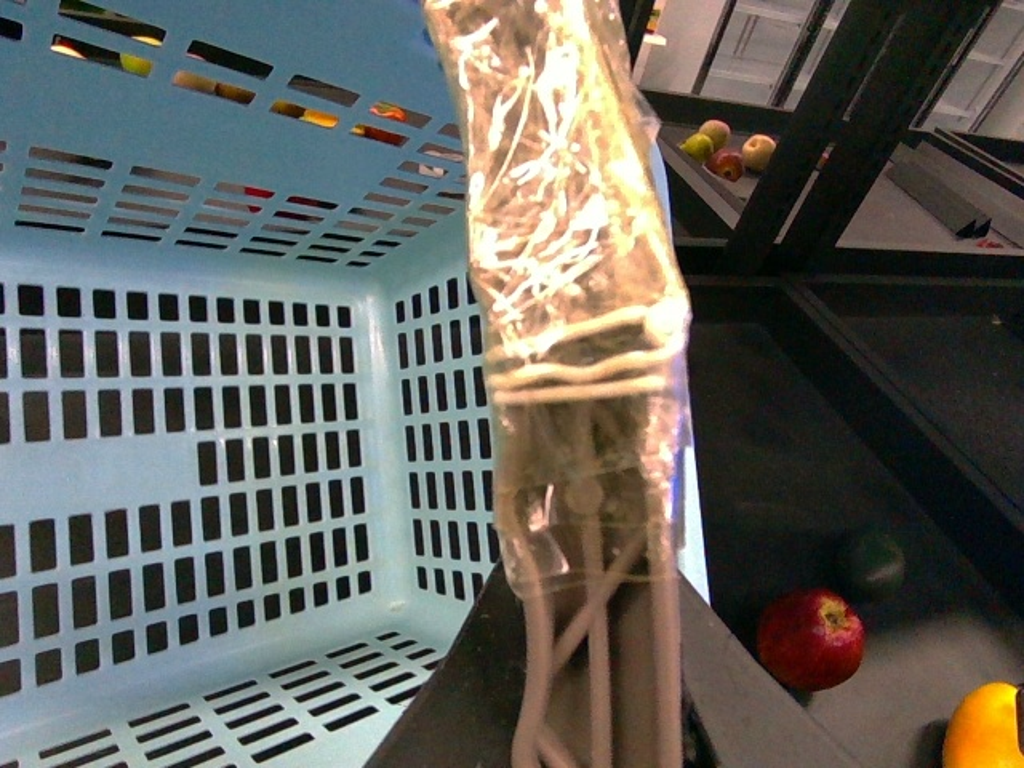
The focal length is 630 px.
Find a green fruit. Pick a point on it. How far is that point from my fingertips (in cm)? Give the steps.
Where the fingertips would meet: pixel (571, 514), depth ~ 10.2 cm
Green fruit: pixel (869, 559), depth ~ 63.5 cm
Forward = object depth - fingertip depth = 63.5 - 10.2 = 53.3 cm
Right of the fingertips ~ 35.0 cm
Down from the fingertips ~ 16.1 cm
Straight-line distance = sqrt(forward**2 + right**2 + down**2) = sqrt(53.3**2 + 35.0**2 + 16.1**2) = 65.8 cm
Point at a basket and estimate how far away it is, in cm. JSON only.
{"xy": [250, 544], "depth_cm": 31.4}
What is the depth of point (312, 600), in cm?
32.9
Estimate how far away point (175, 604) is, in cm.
29.1
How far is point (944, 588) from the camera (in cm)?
67.4
